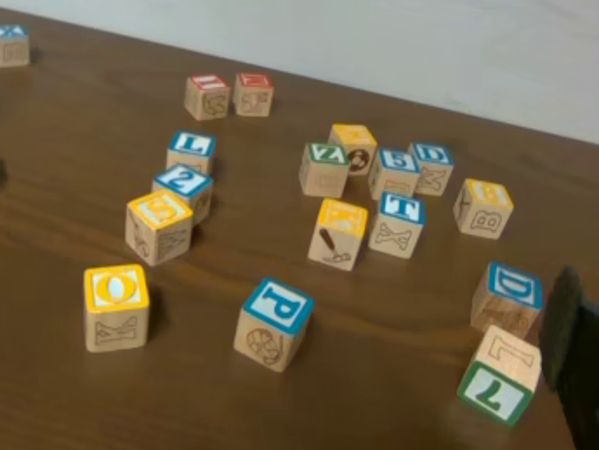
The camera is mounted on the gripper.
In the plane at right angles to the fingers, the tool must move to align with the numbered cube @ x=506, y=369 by five inches to the right and six inches down.
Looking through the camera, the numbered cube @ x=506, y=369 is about eleven inches away.
